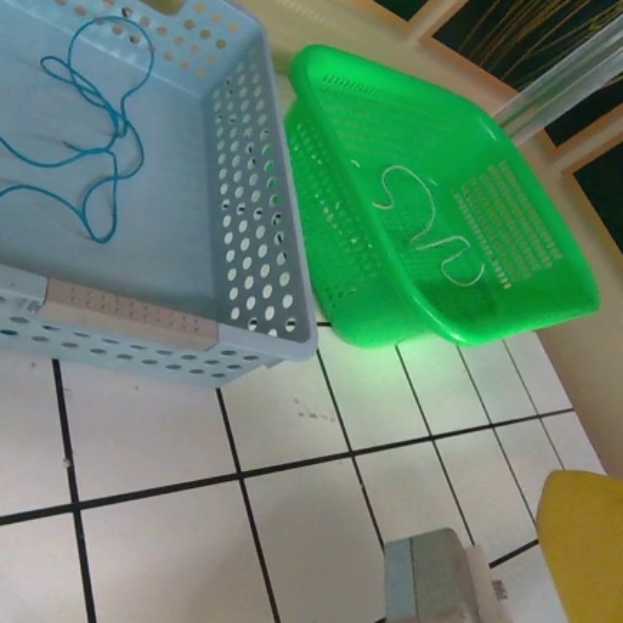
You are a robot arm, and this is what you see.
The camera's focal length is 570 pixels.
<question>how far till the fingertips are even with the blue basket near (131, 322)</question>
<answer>13.4 centimeters or so.</answer>
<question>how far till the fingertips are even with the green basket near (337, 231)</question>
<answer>32.0 centimeters or so.</answer>
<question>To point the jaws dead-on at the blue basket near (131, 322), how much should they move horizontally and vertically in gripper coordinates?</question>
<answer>In the gripper frame, pointing the fingers straight at the blue basket near (131, 322) calls for a shift of 5.1 centimeters to the left and 4.3 centimeters down.</answer>
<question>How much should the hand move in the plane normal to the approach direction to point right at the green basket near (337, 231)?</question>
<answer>Go 6.0 centimeters to the right and 7.2 centimeters down.</answer>
